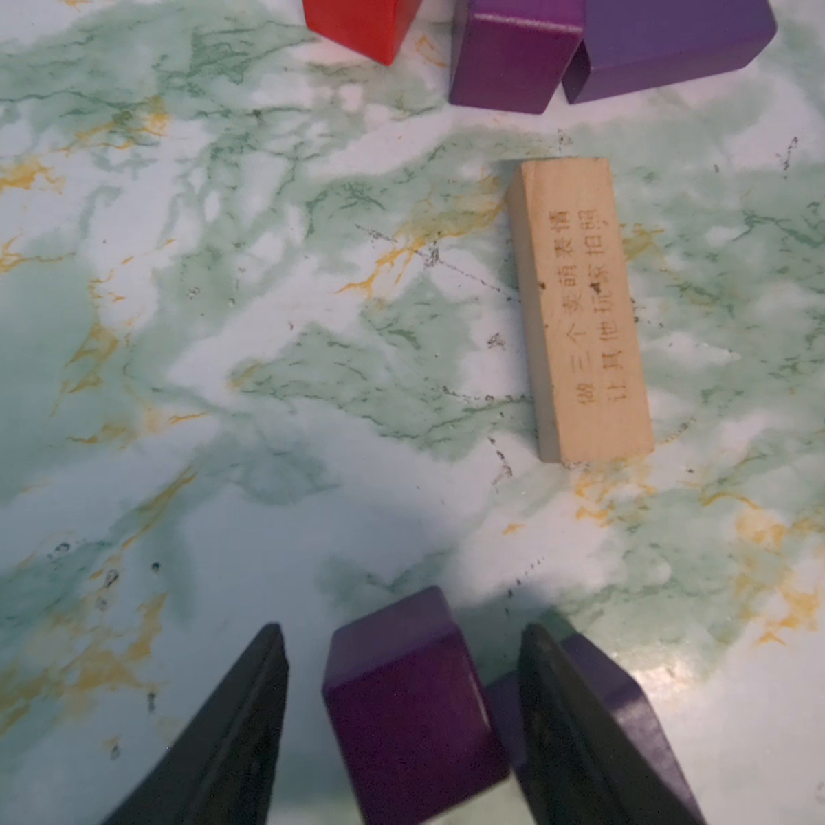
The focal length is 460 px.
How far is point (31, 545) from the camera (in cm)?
11.7
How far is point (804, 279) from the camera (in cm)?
14.2
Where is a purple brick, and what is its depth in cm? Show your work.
Pixel: (410, 708)
Endpoints: (336, 737), (480, 686)
Span in the image = sqrt((480 - 336)**2 + (737 - 686)**2) = 153 px
Real span ~ 2.9 cm
Depth = focal length * real span / span in the image = 460 * 2.9 / 153 = 8.7 cm
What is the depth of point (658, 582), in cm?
12.7
